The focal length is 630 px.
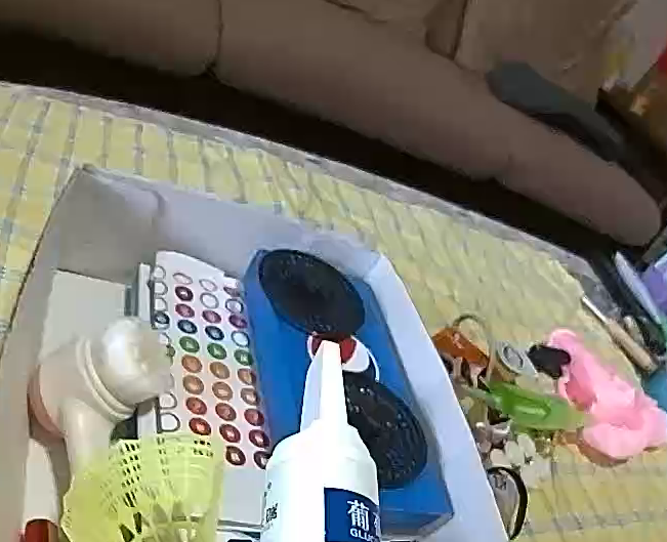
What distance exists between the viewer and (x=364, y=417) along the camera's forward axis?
29.1 centimetres

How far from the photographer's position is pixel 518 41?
65.23 inches

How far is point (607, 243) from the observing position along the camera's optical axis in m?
1.547

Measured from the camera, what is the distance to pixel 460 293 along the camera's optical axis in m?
0.572

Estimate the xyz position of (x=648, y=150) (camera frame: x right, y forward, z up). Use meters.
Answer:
(0.896, 1.652, 0.385)

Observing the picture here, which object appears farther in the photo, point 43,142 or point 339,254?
point 43,142

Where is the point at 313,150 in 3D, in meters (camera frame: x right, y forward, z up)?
(-0.037, 1.159, 0.225)

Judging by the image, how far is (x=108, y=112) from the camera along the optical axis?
528mm

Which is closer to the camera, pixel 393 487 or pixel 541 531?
pixel 393 487

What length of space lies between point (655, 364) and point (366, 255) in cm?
45.8

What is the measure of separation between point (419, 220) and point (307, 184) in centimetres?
13.0

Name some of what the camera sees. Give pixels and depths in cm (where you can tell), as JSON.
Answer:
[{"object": "pink toy", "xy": [608, 398], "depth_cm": 50.0}, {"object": "white box", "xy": [464, 478], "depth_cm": 28.3}, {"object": "blue fan", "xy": [351, 377]}, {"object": "yellow shuttlecock", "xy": [148, 499], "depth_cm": 19.8}]

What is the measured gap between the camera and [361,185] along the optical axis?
0.649m

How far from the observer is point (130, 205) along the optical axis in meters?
0.332

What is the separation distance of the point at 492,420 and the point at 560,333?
0.179 m

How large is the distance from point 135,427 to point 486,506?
16.2 centimetres

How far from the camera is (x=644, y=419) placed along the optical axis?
1.662 ft

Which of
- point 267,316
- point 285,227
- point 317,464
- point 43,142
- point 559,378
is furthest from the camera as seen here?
point 559,378
